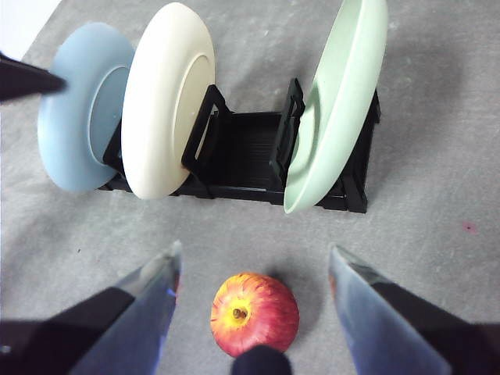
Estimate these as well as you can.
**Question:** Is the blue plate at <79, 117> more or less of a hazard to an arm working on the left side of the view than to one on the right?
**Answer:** more

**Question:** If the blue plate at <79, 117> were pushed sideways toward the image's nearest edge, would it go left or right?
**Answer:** left

